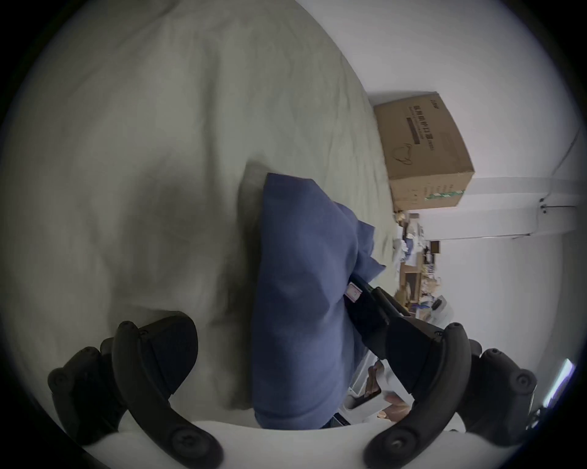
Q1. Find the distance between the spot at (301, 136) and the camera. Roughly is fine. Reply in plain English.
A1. 16 centimetres.

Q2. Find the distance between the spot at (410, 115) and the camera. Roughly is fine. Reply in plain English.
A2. 72 centimetres.

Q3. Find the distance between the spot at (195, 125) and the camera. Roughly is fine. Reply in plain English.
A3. 8 centimetres.

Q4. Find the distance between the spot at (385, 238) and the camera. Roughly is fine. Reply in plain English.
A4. 55 centimetres.

